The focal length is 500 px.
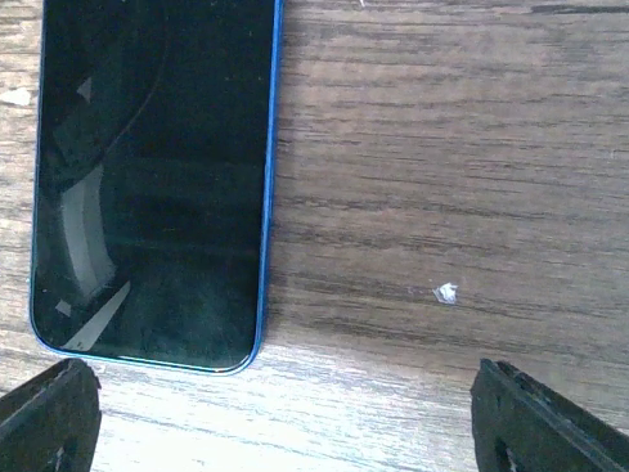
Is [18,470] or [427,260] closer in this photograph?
[18,470]

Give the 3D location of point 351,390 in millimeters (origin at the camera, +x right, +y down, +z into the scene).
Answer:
(10, 42, 138)

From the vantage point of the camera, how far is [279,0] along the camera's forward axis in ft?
0.42

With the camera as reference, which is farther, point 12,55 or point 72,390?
point 12,55

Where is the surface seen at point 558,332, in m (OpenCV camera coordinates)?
(0.061, 0.024, 0.132)

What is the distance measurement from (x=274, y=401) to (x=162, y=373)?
34 mm

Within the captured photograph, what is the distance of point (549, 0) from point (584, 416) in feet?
0.34

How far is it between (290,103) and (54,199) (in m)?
0.07

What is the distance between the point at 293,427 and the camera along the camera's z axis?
0.462 feet

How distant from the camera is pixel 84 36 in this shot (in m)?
0.14

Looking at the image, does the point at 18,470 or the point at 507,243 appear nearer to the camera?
the point at 18,470

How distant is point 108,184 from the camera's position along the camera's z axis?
138 mm

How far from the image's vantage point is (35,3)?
0.481ft

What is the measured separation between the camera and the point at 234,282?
0.13 meters

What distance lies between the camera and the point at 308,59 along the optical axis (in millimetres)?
137

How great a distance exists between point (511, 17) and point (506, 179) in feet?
0.14

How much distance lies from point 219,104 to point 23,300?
87 millimetres

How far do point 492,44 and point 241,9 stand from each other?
66mm

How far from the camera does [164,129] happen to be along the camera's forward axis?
0.443 ft

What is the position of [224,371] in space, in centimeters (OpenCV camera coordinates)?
(-2.4, 3.6, 13.5)

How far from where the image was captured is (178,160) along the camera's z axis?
135 mm
